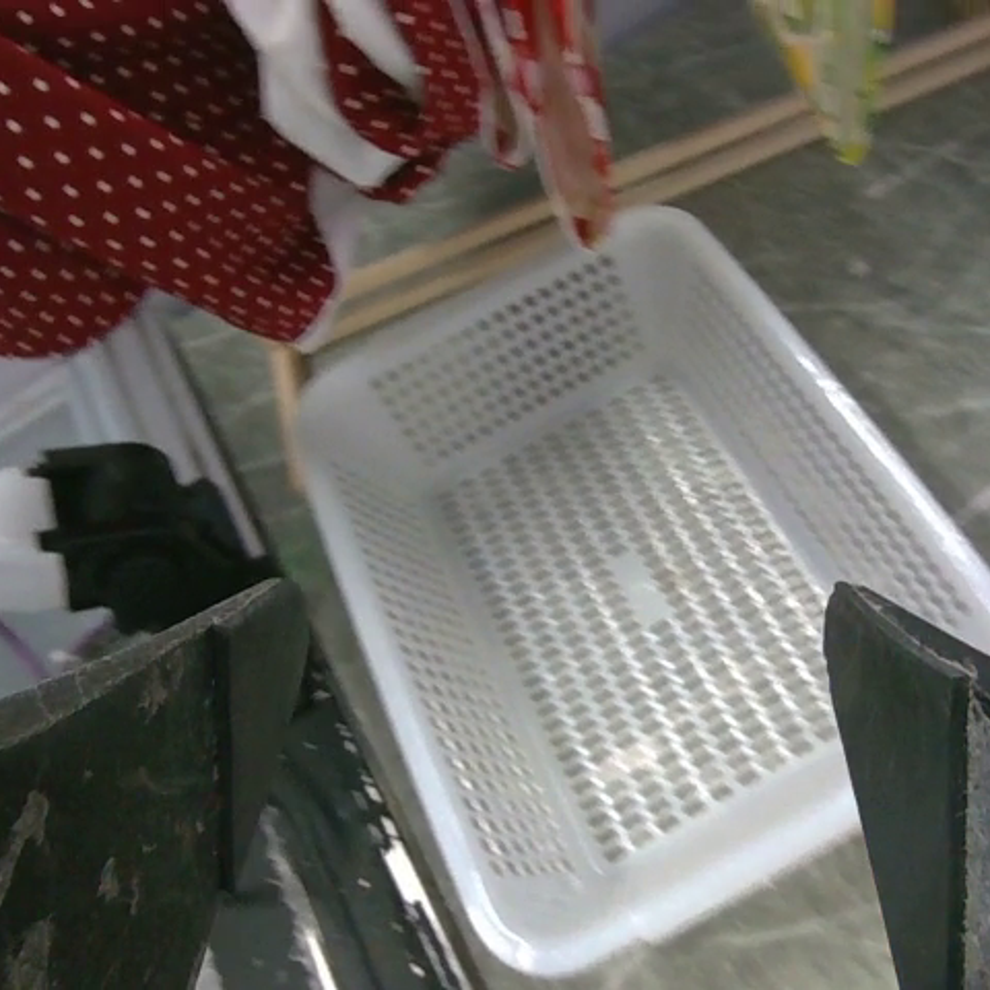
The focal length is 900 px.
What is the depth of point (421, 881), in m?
0.482
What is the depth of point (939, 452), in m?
0.533
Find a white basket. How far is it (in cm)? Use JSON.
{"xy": [337, 444], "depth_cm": 52.1}
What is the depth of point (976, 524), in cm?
50.8
